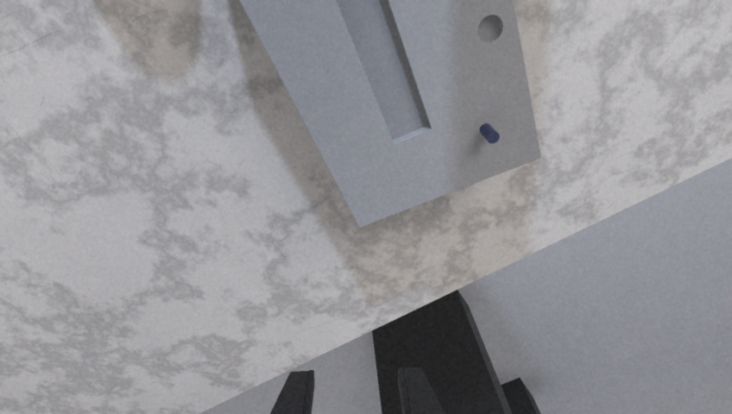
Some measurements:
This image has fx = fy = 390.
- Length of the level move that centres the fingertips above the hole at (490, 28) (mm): 126 mm
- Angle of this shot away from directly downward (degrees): 33°
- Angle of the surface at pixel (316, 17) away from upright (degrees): 90°
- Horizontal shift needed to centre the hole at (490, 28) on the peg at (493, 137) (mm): 48 mm
